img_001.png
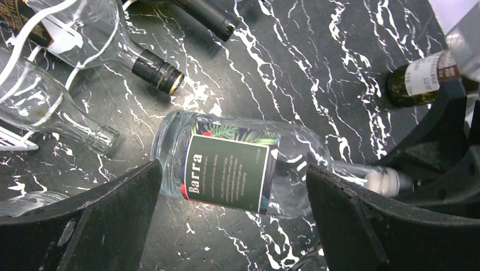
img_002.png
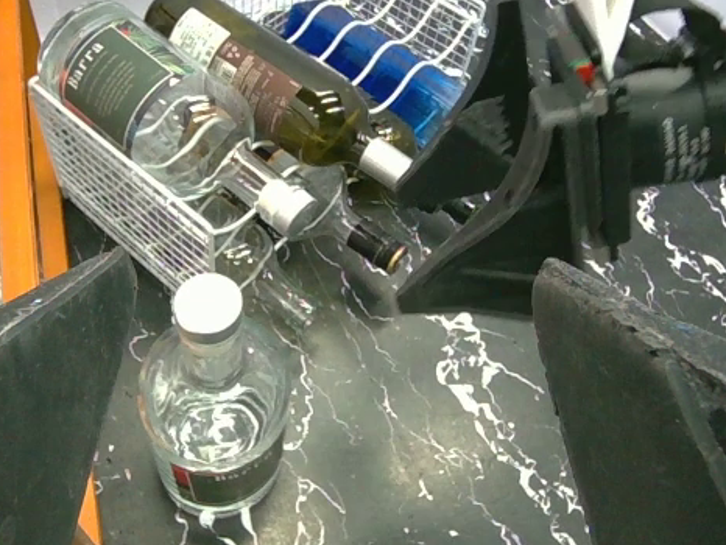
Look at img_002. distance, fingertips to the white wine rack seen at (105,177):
415 millimeters
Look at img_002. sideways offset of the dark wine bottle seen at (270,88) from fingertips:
51 millimeters left
